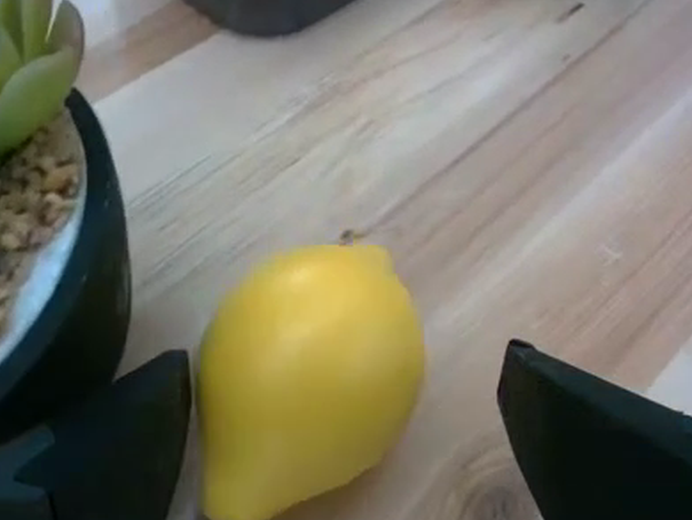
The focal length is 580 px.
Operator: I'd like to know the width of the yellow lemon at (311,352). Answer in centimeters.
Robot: Close to 4.2 centimeters.
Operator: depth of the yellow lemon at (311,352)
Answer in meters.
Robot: The depth is 0.099 meters.
